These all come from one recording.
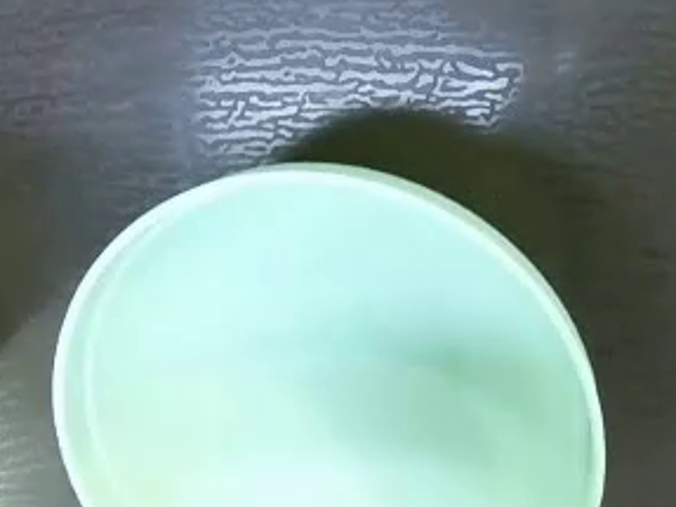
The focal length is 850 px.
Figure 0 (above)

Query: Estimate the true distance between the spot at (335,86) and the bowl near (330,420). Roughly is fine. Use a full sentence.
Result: A straight line from the spot at (335,86) to the bowl near (330,420) would be 8 centimetres long.
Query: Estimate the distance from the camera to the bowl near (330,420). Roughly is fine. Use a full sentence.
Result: The distance from the camera to the bowl near (330,420) is 19 centimetres.
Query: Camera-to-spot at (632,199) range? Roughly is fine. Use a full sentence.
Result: From the lens, the spot at (632,199) is about 19 centimetres away.
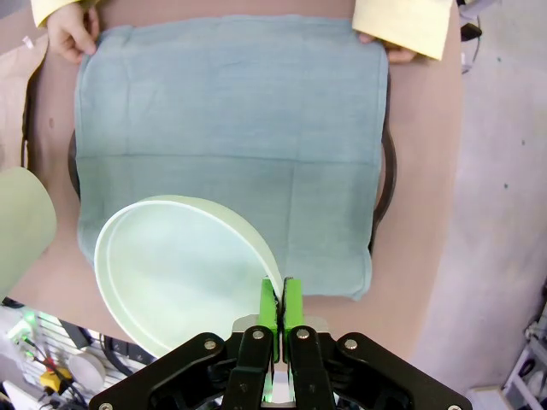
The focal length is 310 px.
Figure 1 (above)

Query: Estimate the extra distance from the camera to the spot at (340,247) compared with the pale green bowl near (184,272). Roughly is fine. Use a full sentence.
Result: Along the optical axis, the spot at (340,247) is offset behind the pale green bowl near (184,272) by 20 centimetres.
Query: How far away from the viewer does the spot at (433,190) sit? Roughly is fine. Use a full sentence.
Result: From the lens, the spot at (433,190) is about 36 centimetres away.
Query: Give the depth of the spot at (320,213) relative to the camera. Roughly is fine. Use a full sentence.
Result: The distance from the camera to the spot at (320,213) is 37 centimetres.
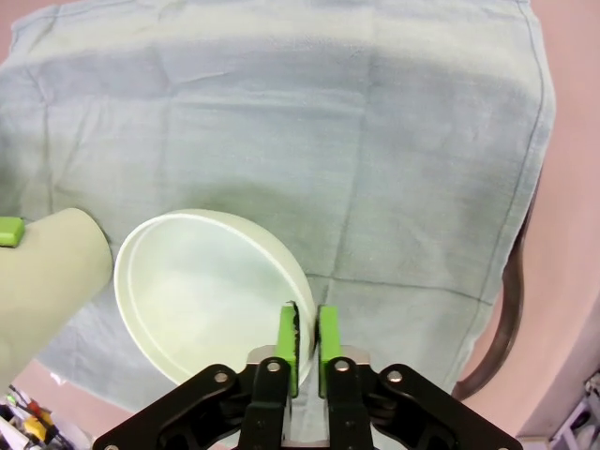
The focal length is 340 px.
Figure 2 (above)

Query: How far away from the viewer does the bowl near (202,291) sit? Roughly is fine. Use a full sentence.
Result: The bowl near (202,291) appears at a camera distance of 18 centimetres.
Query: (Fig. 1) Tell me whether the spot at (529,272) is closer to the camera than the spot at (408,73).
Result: no
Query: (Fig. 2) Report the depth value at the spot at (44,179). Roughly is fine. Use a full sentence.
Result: Along the camera's viewing axis, the spot at (44,179) is 21 centimetres out.
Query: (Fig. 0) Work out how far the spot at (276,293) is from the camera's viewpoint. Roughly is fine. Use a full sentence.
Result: Relative to the camera, the spot at (276,293) sits at a depth of 18 centimetres.
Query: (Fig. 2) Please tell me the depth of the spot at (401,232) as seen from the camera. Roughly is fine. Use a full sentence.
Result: The estimated depth of the spot at (401,232) from the camera is 18 centimetres.
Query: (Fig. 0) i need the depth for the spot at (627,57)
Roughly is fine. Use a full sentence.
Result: The spot at (627,57) has a depth from the camera of 18 centimetres.
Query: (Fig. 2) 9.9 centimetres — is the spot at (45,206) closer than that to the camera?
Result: no
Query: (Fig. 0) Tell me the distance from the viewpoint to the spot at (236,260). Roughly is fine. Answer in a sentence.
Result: The distance between the camera and the spot at (236,260) comes out to 17 centimetres.
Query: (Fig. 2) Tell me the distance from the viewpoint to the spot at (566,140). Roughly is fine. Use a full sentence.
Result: Looking through the camera, the spot at (566,140) is about 16 centimetres away.
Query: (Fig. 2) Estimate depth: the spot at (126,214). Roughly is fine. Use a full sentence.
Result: The spot at (126,214) lies at roughly 21 centimetres from the camera.
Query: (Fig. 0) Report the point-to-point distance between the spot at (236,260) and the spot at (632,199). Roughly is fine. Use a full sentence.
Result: Going straight from the spot at (236,260) to the spot at (632,199) covers 9 centimetres.
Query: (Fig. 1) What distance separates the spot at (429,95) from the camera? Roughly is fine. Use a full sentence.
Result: The camera sees the spot at (429,95) at a depth of 33 centimetres.
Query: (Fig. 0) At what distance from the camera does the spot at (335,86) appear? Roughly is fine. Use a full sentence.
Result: The spot at (335,86) has a depth from the camera of 19 centimetres.
